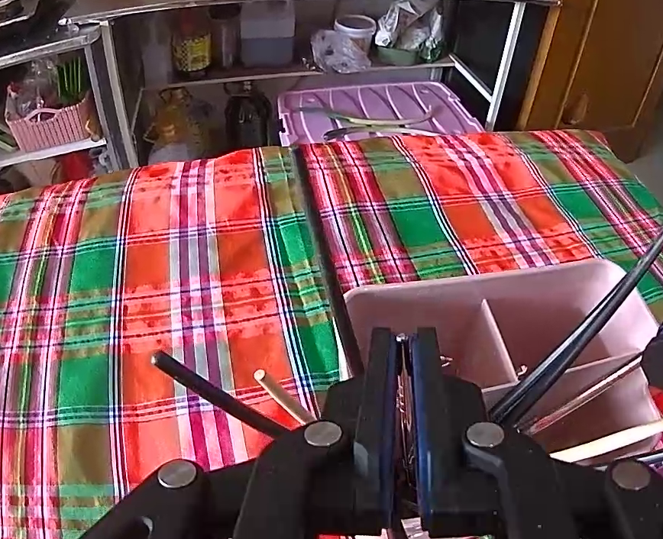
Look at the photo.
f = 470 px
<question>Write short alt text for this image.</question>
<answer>A black gripper reaches over a table with a plaid cloth, with chopsticks and a divided container in front of it.</answer>
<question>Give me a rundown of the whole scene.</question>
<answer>A black two-jaw gripper is over a table covered in a bright plaid cloth, next to a compartmented container with chopstick-like sticks in and around it. Behind the table are metal-framed shelves with bottles, plastic bags and tubs, plus a purple ridged lid or bin. Part of a wooden cabinet shows at the top right.</answer>
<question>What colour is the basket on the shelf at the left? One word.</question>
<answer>Pink</answer>
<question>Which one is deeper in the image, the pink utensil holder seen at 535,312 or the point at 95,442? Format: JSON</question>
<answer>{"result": "point at 95,442"}</answer>
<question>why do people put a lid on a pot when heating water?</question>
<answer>A lid traps heat and steam, so the water boils faster and uses less energy.</answer>
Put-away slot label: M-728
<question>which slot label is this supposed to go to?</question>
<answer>Slot M-728</answer>
